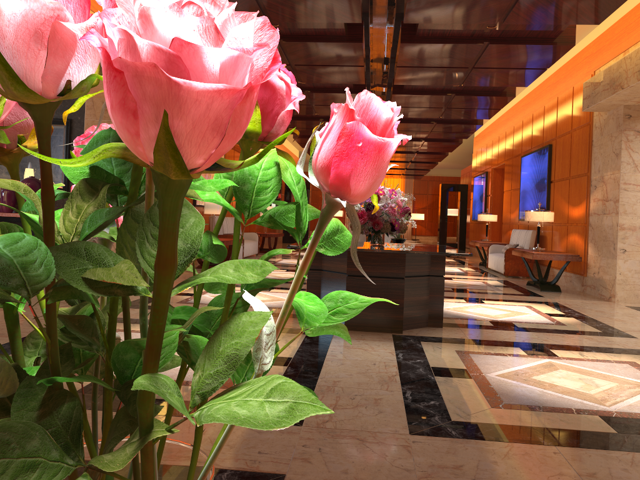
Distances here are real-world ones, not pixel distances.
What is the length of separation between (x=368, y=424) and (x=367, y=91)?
8.67 ft

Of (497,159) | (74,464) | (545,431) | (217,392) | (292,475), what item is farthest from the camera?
(497,159)

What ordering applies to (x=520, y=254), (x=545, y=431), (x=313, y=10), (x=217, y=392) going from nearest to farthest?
(x=545, y=431), (x=217, y=392), (x=313, y=10), (x=520, y=254)

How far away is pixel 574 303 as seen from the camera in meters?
7.41

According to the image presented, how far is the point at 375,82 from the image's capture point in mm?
12722

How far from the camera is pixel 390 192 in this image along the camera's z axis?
5.48m

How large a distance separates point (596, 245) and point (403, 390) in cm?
630

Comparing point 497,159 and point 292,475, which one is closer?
point 292,475

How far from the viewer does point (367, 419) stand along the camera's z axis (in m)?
2.76

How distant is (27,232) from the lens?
1.31ft

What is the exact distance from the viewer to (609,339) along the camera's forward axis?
504cm

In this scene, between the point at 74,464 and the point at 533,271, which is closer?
the point at 74,464

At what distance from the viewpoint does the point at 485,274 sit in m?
11.2

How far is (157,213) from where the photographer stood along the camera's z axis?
0.28 meters

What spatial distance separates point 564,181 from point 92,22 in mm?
10481

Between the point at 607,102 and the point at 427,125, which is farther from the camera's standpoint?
the point at 427,125

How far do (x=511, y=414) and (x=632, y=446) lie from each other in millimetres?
568

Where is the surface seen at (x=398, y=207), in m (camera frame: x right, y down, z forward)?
(0.77, -0.11, 5.47)

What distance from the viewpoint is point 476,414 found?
2894mm

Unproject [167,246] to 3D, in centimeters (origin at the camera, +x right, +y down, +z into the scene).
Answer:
(-5, 1, 20)

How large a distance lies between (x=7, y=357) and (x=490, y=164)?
16.5 m

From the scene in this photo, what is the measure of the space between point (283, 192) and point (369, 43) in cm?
1257

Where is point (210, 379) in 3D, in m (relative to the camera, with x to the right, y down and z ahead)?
(-0.05, 0.07, 0.25)
